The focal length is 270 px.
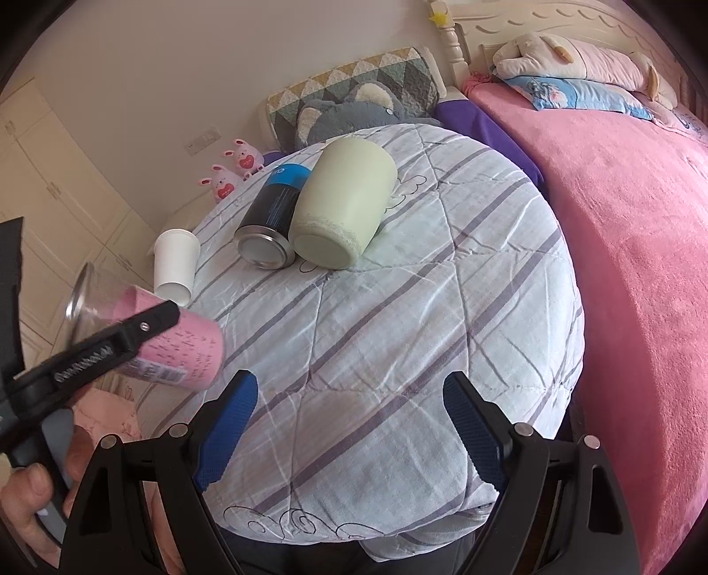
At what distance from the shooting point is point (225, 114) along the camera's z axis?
3.371 feet

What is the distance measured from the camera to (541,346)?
0.13 meters

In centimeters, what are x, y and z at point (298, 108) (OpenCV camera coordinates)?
(-19.6, -76.4, 85.7)

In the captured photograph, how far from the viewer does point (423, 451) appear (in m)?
0.13

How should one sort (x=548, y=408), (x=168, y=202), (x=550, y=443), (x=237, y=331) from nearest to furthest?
(x=550, y=443)
(x=548, y=408)
(x=237, y=331)
(x=168, y=202)

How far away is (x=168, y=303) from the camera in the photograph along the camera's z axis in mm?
154

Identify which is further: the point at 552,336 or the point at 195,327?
the point at 195,327

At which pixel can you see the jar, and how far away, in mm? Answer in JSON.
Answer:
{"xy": [189, 348], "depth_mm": 168}

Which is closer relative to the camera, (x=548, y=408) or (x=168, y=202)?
(x=548, y=408)

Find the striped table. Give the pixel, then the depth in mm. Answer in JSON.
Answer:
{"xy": [398, 335], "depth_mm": 171}

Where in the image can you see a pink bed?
(628, 220)

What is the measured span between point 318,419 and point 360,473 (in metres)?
0.04

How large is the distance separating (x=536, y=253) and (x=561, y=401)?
111 mm

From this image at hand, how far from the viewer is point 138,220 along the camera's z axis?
5.207 feet

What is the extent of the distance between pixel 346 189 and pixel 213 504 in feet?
0.89

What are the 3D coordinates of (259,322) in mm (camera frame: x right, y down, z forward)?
(-79, 17, 235)

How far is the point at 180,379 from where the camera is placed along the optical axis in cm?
16.3

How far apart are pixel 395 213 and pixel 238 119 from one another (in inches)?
51.67

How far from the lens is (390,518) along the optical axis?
115 mm

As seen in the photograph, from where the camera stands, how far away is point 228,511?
147mm
